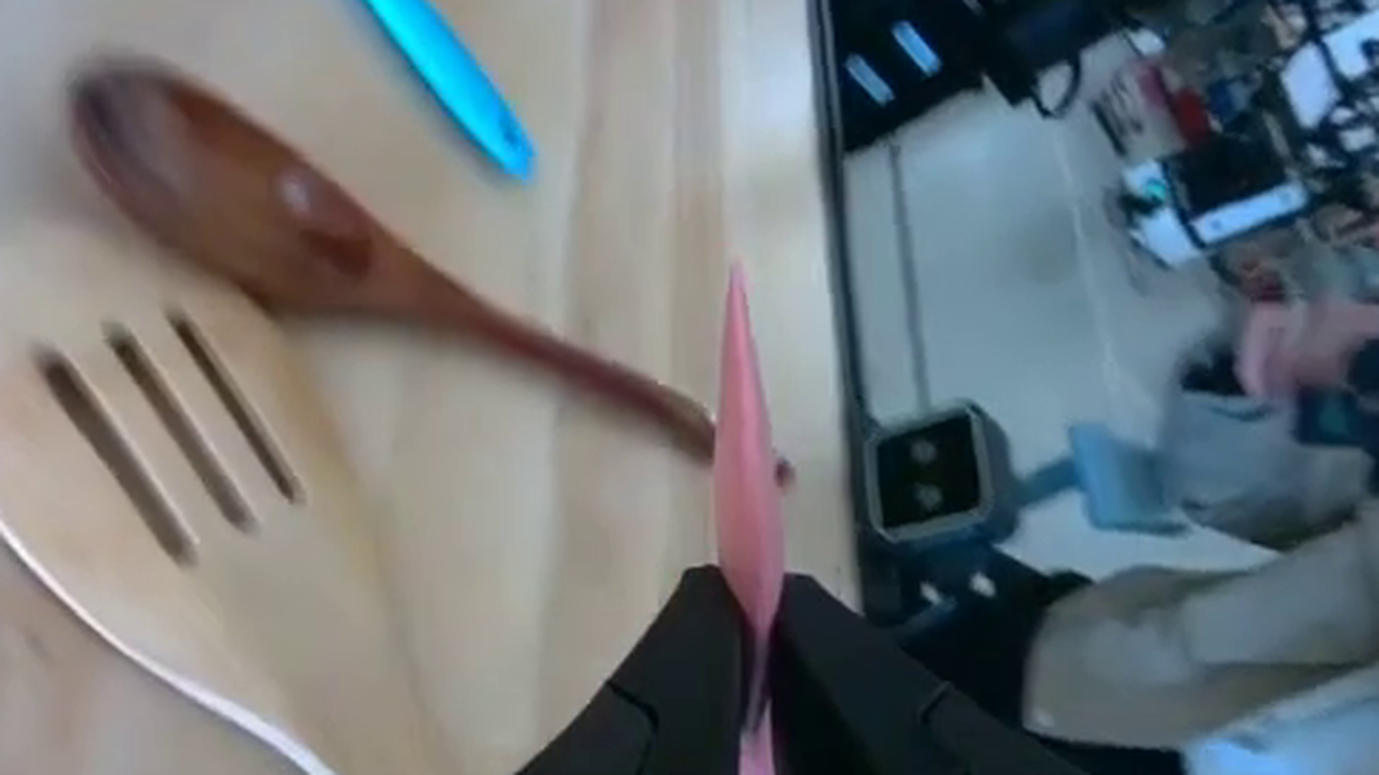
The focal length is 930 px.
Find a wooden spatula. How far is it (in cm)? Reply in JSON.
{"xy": [135, 431], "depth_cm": 16.3}
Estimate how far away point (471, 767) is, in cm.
19.5
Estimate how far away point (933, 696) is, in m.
0.074
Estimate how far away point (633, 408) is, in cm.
26.9
